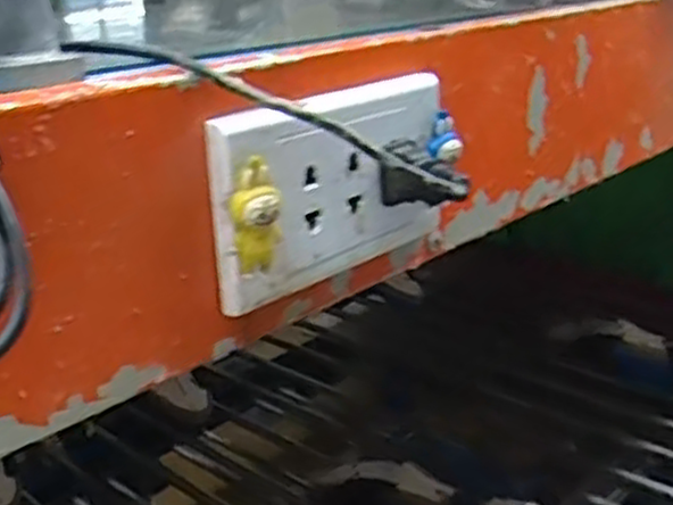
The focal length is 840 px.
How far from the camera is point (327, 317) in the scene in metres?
1.319

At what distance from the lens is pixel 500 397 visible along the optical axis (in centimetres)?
113.2

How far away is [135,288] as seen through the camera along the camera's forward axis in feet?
0.886

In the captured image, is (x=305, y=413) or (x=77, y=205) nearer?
(x=77, y=205)

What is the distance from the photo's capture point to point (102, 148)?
0.815ft

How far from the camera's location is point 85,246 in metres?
0.251

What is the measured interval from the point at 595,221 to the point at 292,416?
59.1cm

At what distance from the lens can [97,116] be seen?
0.800ft

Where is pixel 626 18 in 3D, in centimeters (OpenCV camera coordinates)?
(16.8, -13.5, 48.8)

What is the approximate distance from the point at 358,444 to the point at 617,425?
1.225 ft

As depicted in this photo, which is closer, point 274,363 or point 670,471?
point 670,471

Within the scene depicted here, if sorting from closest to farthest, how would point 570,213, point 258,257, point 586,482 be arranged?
1. point 258,257
2. point 586,482
3. point 570,213

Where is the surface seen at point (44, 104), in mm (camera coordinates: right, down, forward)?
(-80, -41, 231)

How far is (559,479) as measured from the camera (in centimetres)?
108.8

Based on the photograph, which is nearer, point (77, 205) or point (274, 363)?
point (77, 205)

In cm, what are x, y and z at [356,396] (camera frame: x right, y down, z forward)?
(2.9, 20.9, 122.5)

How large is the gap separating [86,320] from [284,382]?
97.4 centimetres

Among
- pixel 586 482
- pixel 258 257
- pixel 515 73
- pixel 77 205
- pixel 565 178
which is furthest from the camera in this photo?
pixel 586 482

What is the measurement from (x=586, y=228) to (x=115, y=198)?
1.240 metres

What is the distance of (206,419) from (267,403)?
0.157m

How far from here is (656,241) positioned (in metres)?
1.357

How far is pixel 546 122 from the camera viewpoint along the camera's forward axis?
0.444 meters

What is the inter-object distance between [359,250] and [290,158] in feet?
0.185
